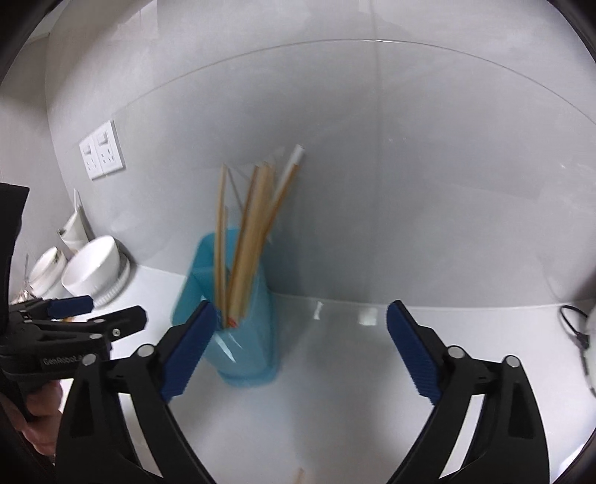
additional distance point (377, 204) beyond the holder at (242, 335): 49 mm.
distance between the holder at (242, 335) and point (337, 52): 266 mm.
viewer distance to point (313, 365): 272 mm.
closer: point (108, 189) or point (415, 395): Point (415, 395).
point (377, 204) to point (108, 189) dist: 483 mm.
estimated depth of point (180, 239): 354 mm.
dist point (415, 395) to point (313, 365): 140 mm.
